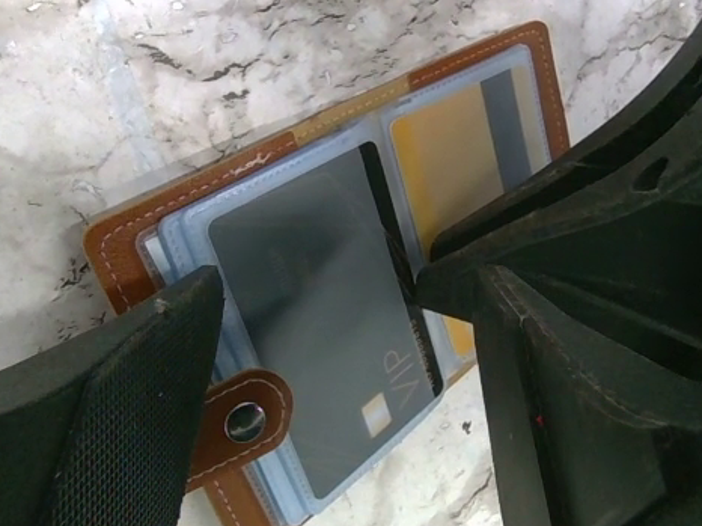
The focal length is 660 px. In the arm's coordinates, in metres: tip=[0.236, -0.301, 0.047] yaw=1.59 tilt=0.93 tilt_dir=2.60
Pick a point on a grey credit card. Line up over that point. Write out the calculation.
Grey credit card: at (308, 243)
Where the gripper would land: (292, 259)
Gap right in the image: about 0.005 m
Gap up in the image: about 0.004 m
Image right, in the arm's axes = (cos(yaw), sin(yaw)) = (cos(1.59), sin(1.59)) = (-0.019, 1.000)
Image up, in the arm's axes = (-sin(yaw), cos(yaw)) = (-1.000, -0.019)
Move = gap right * image right + gap up * image up = 0.005 * (-0.019, 1.000) + 0.004 * (-1.000, -0.019) = (-0.004, 0.005) m
Goal = tip + move = (0.236, -0.301) + (-0.004, 0.005) = (0.232, -0.296) m
Distance to move = sqrt((-0.004)^2 + 0.005^2) = 0.006 m
Lined up before moving (within 0.02 m)? 0.006 < 0.02, so yes
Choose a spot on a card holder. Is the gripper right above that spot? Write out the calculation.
Card holder: at (463, 125)
Where the gripper would land: (292, 259)
Gap right in the image: about 0.062 m
Gap up in the image: about 0.034 m
Image right, in the arm's axes = (cos(yaw), sin(yaw)) = (cos(1.59), sin(1.59)) = (-0.019, 1.000)
Image up, in the arm's axes = (-sin(yaw), cos(yaw)) = (-1.000, -0.019)
Move = gap right * image right + gap up * image up = 0.062 * (-0.019, 1.000) + 0.034 * (-1.000, -0.019) = (-0.035, 0.061) m
Goal = tip + move = (0.236, -0.301) + (-0.035, 0.061) = (0.201, -0.240) m
Distance to move = sqrt((-0.035)^2 + 0.061^2) = 0.070 m
Lined up (within 0.02 m)? 0.070 >= 0.02, so no
